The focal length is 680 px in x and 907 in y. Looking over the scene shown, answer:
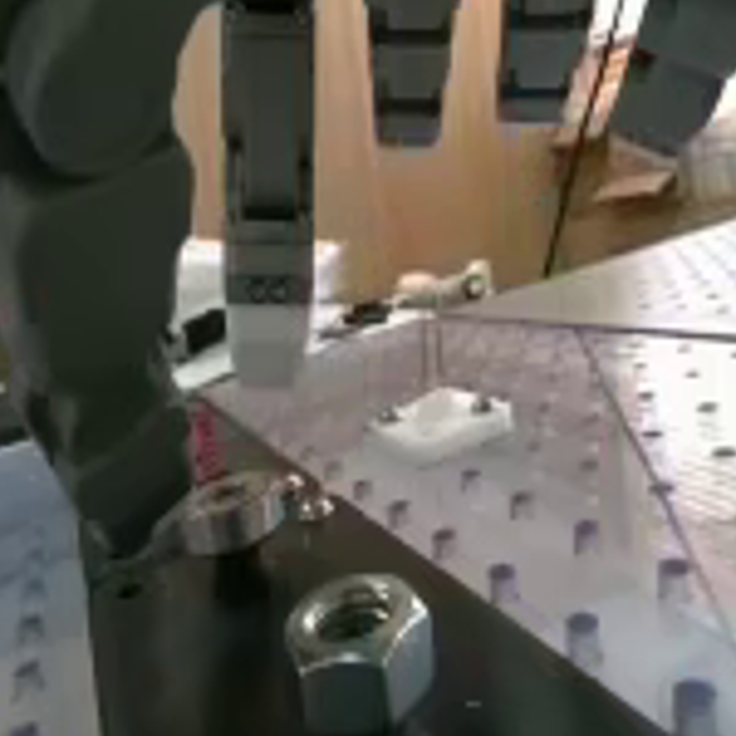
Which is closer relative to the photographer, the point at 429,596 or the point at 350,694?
the point at 350,694

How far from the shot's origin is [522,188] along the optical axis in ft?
10.582

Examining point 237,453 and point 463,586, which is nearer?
point 463,586

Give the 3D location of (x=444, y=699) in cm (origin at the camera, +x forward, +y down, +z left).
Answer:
(10.4, 3.9, -1.2)

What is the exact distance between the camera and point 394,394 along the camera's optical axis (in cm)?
31.5

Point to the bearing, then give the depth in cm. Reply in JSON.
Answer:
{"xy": [237, 517], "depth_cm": 14.6}

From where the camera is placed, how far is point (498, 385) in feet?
0.947

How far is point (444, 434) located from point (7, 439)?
27.93 inches

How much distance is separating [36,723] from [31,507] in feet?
0.528

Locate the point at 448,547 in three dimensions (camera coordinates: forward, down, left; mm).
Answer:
(166, 33, -20)

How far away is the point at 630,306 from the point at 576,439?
0.192 meters

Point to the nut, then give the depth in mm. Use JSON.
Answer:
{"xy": [360, 655], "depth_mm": 85}

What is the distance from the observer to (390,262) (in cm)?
288.4

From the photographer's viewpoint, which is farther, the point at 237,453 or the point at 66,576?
the point at 237,453

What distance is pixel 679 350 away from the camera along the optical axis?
27.5 centimetres

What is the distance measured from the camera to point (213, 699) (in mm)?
116

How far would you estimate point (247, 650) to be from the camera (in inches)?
5.05

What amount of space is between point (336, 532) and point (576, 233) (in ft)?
11.075

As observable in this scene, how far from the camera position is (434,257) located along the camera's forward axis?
2.999 metres
